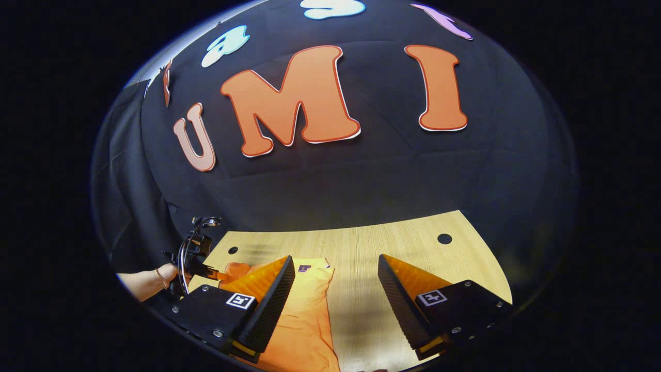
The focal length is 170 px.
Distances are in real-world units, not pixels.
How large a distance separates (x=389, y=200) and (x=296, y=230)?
0.408 metres

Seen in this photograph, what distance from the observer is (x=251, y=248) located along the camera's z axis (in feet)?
2.001

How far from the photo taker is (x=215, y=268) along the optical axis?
48.7 cm

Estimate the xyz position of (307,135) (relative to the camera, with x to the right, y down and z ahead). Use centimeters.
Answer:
(-6.2, -16.6, 41.3)

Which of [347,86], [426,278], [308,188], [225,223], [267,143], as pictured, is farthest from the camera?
[225,223]

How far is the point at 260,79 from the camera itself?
0.315m

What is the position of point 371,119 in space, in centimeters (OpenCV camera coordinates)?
(9.8, -19.9, 36.4)

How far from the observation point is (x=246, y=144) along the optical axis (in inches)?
17.65

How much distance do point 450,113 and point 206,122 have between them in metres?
0.744

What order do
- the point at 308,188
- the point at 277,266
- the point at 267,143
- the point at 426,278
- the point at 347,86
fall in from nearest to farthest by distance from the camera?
1. the point at 426,278
2. the point at 277,266
3. the point at 347,86
4. the point at 267,143
5. the point at 308,188

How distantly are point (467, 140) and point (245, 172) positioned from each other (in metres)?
0.726

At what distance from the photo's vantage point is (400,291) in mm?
80

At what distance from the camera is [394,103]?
1.072 feet

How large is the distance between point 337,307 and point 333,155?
0.463 meters

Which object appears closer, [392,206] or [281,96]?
[281,96]

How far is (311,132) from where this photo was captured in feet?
1.332

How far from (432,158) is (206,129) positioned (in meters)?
0.739

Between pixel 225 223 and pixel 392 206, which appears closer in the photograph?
pixel 392 206

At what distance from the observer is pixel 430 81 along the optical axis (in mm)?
264

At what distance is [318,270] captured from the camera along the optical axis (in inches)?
17.77

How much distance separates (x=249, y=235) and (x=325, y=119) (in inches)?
26.33

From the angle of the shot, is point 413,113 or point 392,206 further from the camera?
point 392,206

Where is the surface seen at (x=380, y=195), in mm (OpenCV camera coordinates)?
(159, 17, 518)
